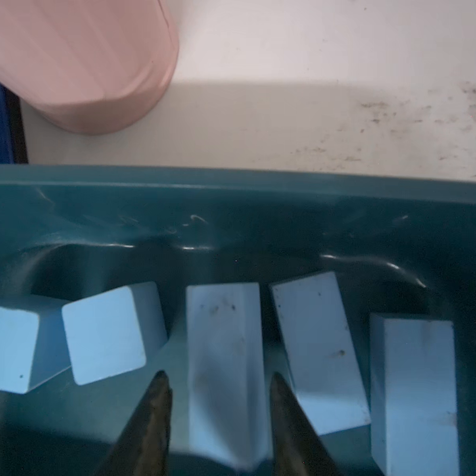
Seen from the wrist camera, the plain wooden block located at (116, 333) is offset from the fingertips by 4.2 cm to the left.
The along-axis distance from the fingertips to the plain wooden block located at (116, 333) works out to 1.6 cm.
